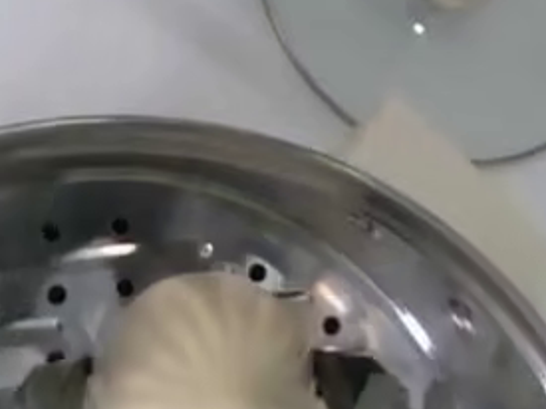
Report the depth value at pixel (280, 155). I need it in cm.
24.7
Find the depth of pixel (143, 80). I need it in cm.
39.9
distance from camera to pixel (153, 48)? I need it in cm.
40.3
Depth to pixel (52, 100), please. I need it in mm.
382
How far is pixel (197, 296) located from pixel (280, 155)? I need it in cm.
6.1
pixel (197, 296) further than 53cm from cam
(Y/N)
N
